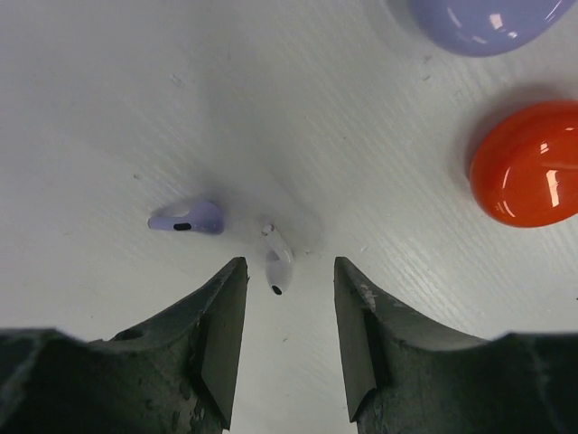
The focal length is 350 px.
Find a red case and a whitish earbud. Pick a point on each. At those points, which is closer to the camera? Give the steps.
Red case: at (528, 162), depth ≈ 11.9 cm
Whitish earbud: at (276, 262), depth ≈ 16.9 cm
Comparison: 11.9 < 16.9
Closer to the camera: red case
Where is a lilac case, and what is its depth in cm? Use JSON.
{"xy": [483, 18], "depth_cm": 9.3}
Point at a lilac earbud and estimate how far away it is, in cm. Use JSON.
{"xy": [187, 218], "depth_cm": 14.7}
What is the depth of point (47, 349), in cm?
3.3
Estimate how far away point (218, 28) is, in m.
0.110
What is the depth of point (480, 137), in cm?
13.3
